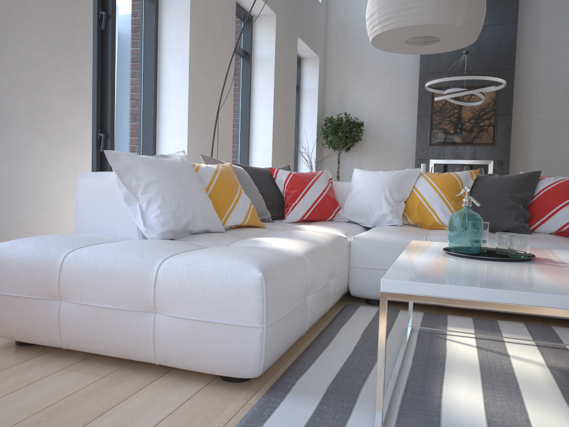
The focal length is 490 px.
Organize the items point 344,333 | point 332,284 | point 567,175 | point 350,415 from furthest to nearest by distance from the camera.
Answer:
1. point 567,175
2. point 332,284
3. point 344,333
4. point 350,415

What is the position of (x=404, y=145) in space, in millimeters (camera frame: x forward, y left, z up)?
(8908, -2175, 1220)

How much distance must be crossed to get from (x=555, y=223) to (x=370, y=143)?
6212mm

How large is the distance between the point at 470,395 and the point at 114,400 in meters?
1.15

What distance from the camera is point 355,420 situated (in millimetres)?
1436

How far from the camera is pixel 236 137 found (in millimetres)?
6790

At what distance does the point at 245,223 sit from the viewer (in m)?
2.77

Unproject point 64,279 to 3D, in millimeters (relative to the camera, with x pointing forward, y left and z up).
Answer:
(1827, 815, -246)

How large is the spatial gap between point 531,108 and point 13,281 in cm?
841

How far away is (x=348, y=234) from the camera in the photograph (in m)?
2.94

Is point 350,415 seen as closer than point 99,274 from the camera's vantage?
Yes

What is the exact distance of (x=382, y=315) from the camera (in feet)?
4.39

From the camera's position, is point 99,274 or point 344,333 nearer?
point 99,274

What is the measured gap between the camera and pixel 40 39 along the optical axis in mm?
2962

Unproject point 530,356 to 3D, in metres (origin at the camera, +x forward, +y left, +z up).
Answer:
(2.04, -1.02, -0.59)

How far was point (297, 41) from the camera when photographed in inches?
301

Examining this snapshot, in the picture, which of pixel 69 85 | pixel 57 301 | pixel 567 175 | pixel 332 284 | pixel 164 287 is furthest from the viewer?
pixel 567 175

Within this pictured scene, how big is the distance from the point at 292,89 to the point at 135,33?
3297 millimetres

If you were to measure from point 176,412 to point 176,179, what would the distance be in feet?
3.84

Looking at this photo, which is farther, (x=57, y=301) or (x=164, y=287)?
(x=57, y=301)

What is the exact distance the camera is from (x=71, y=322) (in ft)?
5.98

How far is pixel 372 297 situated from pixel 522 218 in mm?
1114

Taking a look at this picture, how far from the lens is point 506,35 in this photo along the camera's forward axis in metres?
8.00
